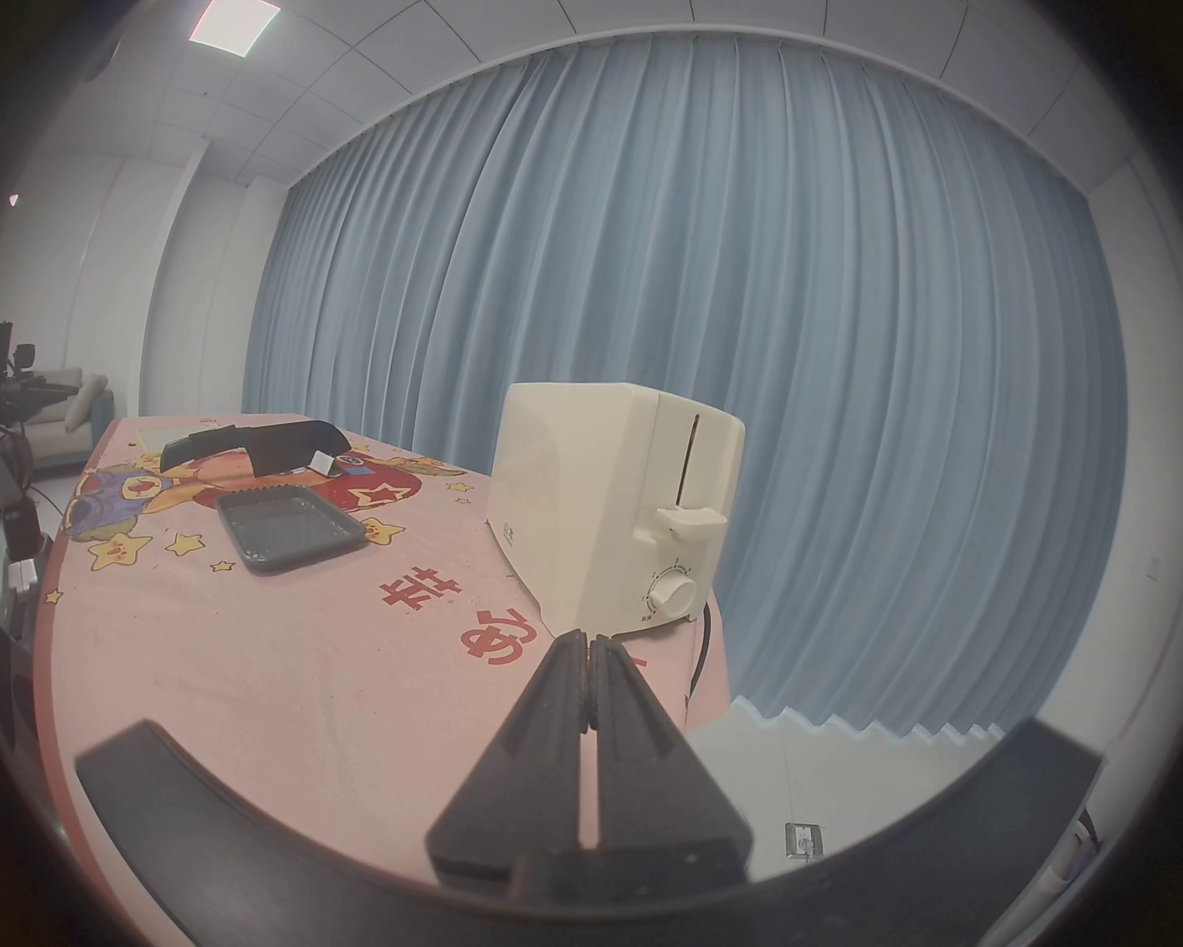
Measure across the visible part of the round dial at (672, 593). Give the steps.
Physical size: about 3.0 cm
Opposite edges: (659, 616), (684, 574)
Size in pixels = sqrt((684 - 659)^2 + (616 - 574)^2) = 49 px
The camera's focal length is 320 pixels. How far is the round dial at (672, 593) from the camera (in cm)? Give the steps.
Depth = focal length * physical size / size in pixels = 320 * 3.0 / 49 = 19.6 cm
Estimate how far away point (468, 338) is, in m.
1.113
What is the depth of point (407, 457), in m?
0.558
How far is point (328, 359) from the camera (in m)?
1.481
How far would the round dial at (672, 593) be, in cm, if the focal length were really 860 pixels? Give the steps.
Depth = focal length * physical size / size in pixels = 860 * 3.0 / 49 = 52.7 cm
